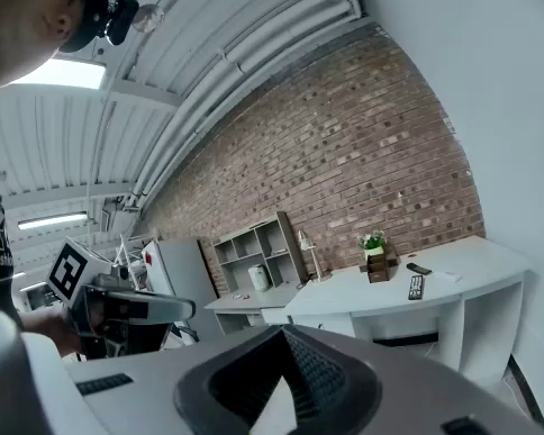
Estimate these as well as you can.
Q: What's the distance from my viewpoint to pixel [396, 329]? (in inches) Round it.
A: From the lens, pixel [396, 329] is about 36 inches away.
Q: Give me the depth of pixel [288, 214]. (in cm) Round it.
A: From the viewpoint of this photo, pixel [288, 214] is 143 centimetres away.
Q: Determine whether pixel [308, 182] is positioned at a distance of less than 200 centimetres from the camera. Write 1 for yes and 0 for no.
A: 1
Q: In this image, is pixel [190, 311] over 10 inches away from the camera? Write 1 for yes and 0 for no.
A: 0
